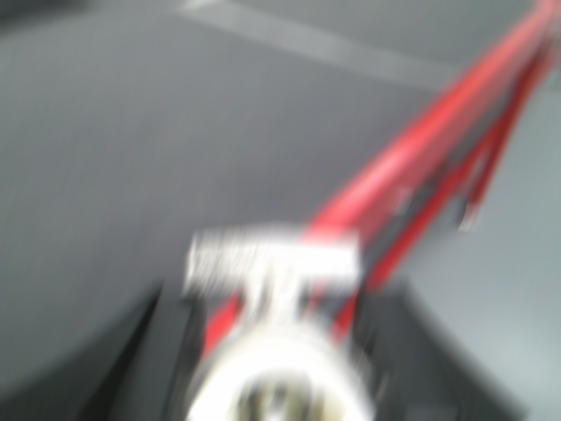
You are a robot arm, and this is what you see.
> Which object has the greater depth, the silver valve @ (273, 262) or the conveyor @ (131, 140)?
My answer is the conveyor.
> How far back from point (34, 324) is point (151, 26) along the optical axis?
57.2 centimeters, approximately.
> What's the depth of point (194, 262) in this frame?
I'd say 11.4 centimeters.
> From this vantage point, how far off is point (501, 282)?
Around 173.2 centimeters.
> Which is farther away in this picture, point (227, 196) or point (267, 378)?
Point (227, 196), by depth.
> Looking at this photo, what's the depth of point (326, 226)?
Maybe 44.4 centimeters.
